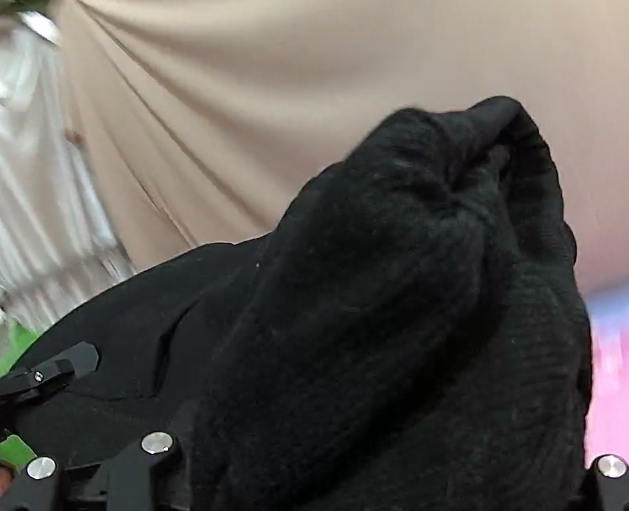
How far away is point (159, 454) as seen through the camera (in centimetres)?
7.4

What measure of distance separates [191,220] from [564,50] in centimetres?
86.1

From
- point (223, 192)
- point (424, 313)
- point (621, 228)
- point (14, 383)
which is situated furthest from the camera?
point (223, 192)

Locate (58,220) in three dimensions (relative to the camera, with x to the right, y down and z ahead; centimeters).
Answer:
(-73.3, -10.3, 101.1)

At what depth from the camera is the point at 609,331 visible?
20.61 inches

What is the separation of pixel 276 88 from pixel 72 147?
76.9 centimetres

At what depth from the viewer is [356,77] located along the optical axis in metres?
0.576

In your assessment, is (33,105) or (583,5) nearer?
(583,5)

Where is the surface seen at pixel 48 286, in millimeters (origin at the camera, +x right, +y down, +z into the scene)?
(-748, 81, 978)

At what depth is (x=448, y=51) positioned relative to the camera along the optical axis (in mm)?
508

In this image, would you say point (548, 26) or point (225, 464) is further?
point (548, 26)

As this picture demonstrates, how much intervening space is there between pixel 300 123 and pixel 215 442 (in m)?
0.628

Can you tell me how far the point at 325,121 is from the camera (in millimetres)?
629

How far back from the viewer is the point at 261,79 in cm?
64.7

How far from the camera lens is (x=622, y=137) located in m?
0.460

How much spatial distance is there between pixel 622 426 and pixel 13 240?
135.6 centimetres

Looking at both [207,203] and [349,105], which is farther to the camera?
[207,203]

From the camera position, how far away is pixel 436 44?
1.671ft

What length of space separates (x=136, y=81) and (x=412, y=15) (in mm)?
628

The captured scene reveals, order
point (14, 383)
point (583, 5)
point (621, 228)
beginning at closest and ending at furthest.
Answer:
point (14, 383) < point (583, 5) < point (621, 228)

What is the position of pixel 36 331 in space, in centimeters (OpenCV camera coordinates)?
(-77.5, 20.4, 93.9)

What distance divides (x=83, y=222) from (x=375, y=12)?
97.0 cm

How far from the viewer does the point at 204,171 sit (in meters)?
0.861
